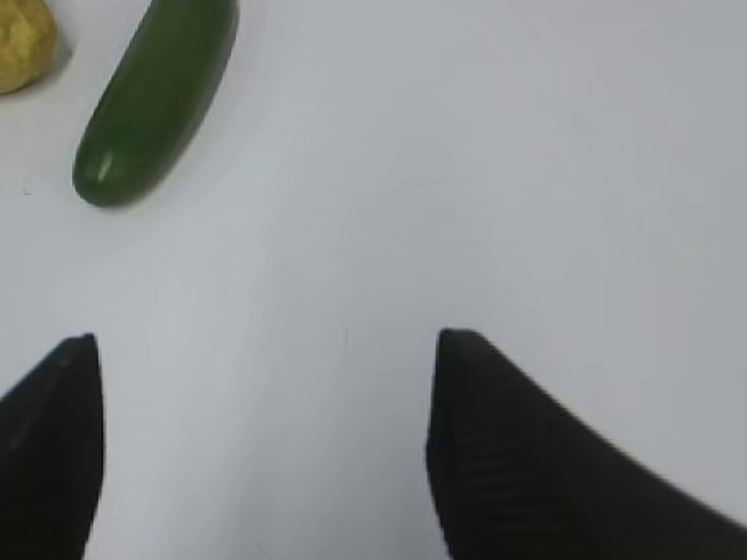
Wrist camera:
To separate the dark green cucumber from the gripper, is it good advice to move the dark green cucumber toward the camera image's left? Return JSON.
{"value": "yes"}

The dark green cucumber never gets reached by a sideways scan starting at the image centre if the scan goes which way, right or left? Return JSON.
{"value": "right"}

